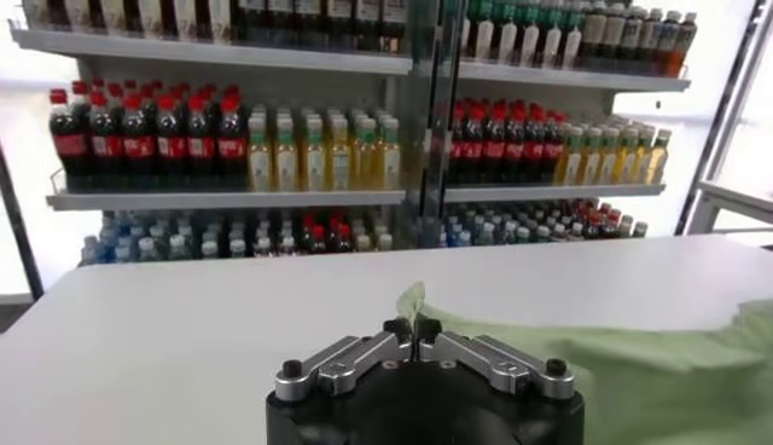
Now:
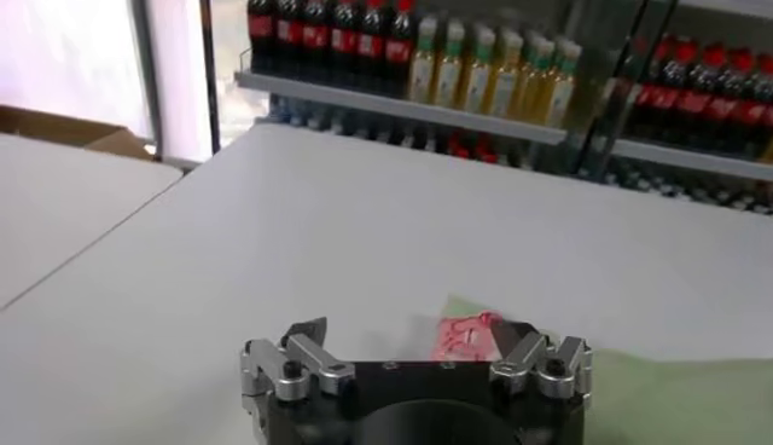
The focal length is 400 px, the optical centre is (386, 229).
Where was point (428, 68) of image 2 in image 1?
[265, 158]
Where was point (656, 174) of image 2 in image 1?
[487, 208]
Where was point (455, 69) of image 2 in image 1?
[292, 155]
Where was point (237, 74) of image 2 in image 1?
[50, 198]
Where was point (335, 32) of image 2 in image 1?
[160, 139]
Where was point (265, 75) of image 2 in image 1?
[86, 193]
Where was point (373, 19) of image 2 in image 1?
[200, 122]
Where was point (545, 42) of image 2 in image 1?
[367, 119]
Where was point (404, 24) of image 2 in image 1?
[232, 123]
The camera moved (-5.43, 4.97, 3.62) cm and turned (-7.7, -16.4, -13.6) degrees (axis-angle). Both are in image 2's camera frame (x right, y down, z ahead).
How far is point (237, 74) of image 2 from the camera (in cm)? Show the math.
Match in image 1: (50, 198)
Lens distortion: small
With the camera's turn undone = (50, 198) rotated by (7.7, 16.4, 13.6) degrees = (223, 97)
Parallax in y = 97 − 74 = 23 px
Pixels from centre = 97 − 229 = -132 px
Depth = (focal length × move down − pixels from centre × move ahead) ÷ parallax = (400 × 4.97 − (-132) × 3.62) ÷ 23 = (1988 − (-477.84)) ÷ 23 = 2465.84 ÷ 23 = 107.2 cm
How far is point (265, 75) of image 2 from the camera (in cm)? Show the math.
Match in image 1: (86, 193)
Lens distortion: small
With the camera's turn undone = (86, 193) rotated by (7.7, 16.4, 13.6) degrees = (250, 98)
Parallax in y = 98 − 75 = 23 px
Pixels from centre = 98 − 229 = -131 px
Depth = (focal length × move down − pixels from centre × move ahead) ÷ parallax = (400 × 4.97 − (-131) × 3.62) ÷ 23 = (1988 − (-474.22)) ÷ 23 = 2462.22 ÷ 23 = 107.1 cm
